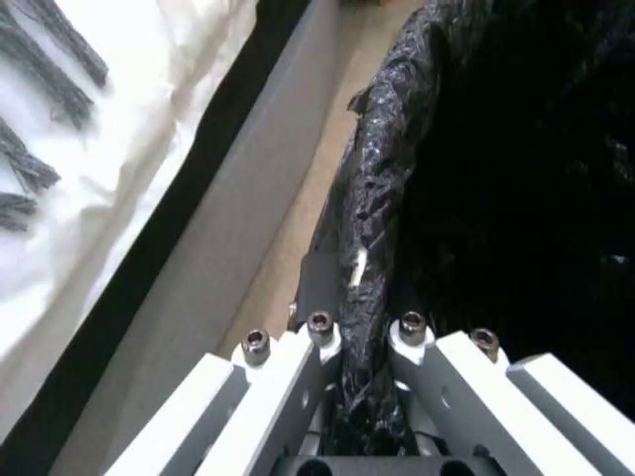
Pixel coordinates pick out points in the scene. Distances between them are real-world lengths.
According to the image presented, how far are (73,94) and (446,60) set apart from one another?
32.5 centimetres

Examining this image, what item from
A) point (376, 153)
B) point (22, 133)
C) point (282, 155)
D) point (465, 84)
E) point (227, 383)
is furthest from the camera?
point (282, 155)

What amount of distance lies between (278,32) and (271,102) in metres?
0.147

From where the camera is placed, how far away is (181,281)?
509 mm

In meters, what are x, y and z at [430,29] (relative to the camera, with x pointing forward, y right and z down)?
(0.114, 0.039, -0.056)

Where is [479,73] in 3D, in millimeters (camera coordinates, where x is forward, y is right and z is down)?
(141, 70, -55)

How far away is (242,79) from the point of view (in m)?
0.608

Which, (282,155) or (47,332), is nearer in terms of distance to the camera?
(47,332)

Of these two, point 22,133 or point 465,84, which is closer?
point 465,84

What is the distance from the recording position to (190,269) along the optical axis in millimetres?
522

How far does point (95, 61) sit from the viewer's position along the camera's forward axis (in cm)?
30.0

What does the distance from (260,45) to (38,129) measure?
458mm

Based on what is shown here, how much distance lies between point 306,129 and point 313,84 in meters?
0.103

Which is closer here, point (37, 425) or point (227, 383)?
point (227, 383)

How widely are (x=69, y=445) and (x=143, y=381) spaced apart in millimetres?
101

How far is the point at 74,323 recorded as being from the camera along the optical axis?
0.318 meters

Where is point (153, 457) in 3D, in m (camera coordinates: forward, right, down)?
(0.061, -0.031, 0.031)

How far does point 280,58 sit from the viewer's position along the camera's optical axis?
74.2cm

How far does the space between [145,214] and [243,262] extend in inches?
10.56

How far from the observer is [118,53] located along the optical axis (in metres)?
0.323

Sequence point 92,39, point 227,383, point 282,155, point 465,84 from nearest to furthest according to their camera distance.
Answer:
point 227,383
point 465,84
point 92,39
point 282,155

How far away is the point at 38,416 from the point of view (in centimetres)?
31.8

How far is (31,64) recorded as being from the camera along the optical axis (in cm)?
27.4
